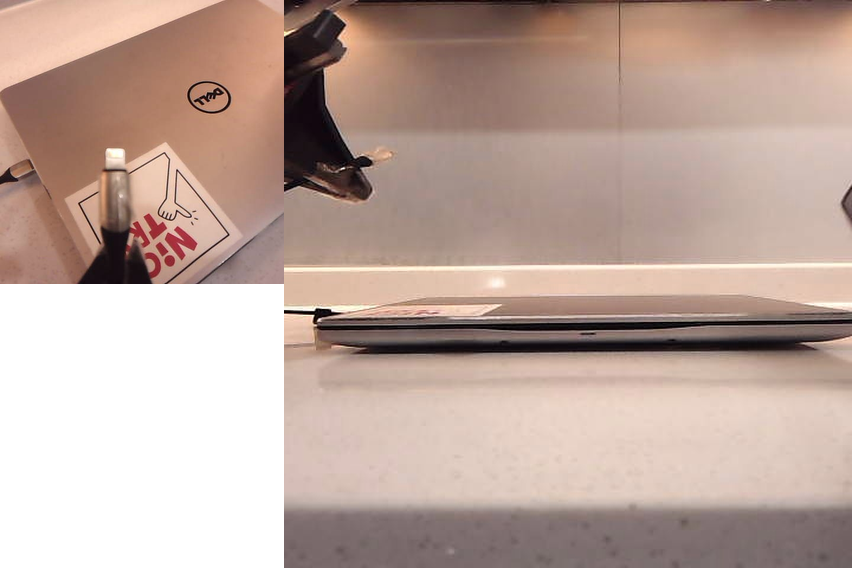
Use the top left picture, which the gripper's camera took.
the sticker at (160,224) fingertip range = 0.09 metres
